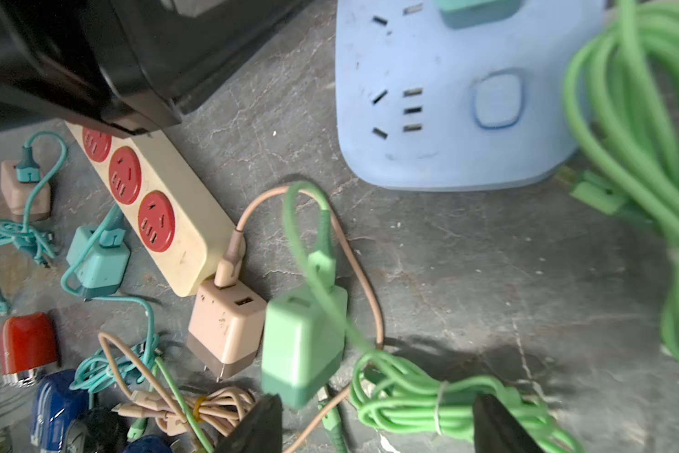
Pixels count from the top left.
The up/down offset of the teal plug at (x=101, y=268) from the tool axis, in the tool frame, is 4.9 centimetres down.
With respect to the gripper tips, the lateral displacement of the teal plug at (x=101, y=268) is 22.9 centimetres left.
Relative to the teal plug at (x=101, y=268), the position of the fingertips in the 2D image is lower.
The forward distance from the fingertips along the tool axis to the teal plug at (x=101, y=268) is 15.0 centimetres.
